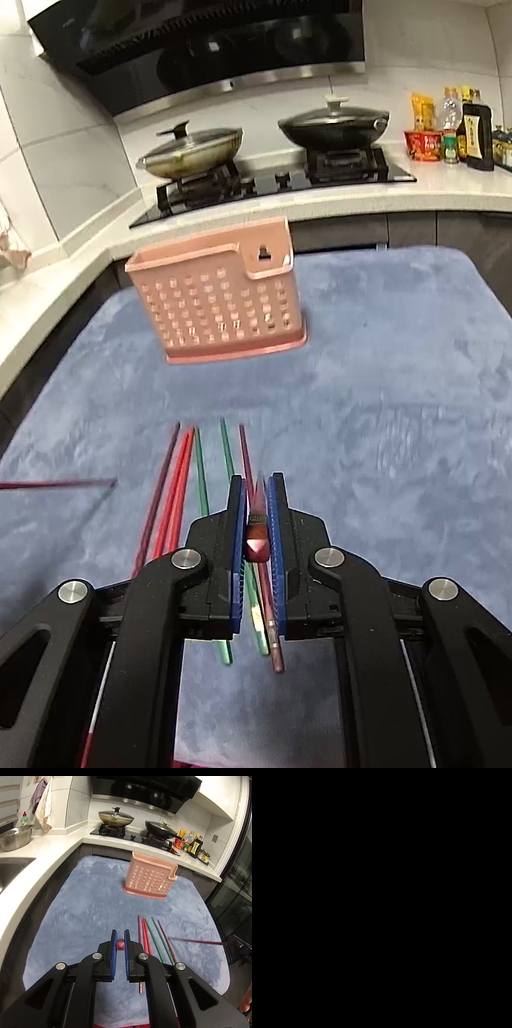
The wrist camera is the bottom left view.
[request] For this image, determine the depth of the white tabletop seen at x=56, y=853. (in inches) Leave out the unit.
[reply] 17.7
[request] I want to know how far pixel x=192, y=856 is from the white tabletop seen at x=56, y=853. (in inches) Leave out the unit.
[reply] 48.8
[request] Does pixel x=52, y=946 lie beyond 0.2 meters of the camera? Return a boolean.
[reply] True
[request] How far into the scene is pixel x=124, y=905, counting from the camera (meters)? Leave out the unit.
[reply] 0.408
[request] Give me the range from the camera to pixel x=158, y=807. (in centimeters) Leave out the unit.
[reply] 90.0
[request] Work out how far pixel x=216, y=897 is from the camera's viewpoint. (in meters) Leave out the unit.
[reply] 1.048
